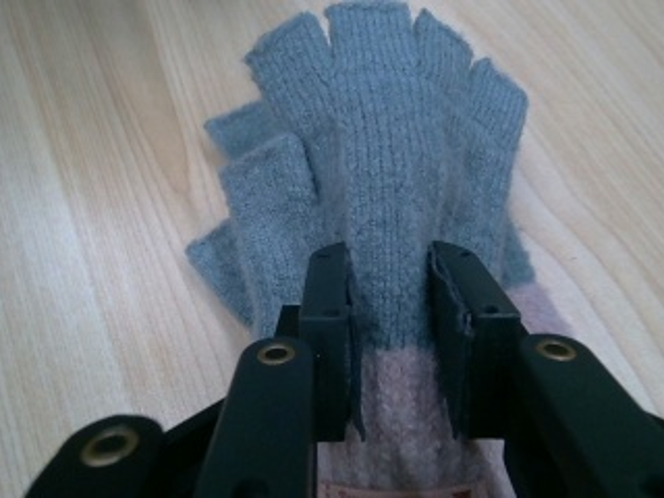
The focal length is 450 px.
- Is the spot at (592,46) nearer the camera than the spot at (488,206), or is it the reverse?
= spot at (488,206)
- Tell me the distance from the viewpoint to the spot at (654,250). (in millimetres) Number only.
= 165
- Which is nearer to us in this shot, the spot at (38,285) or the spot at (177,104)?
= spot at (38,285)
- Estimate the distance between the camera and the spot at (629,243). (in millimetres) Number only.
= 165
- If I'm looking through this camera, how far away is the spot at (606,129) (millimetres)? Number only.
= 182
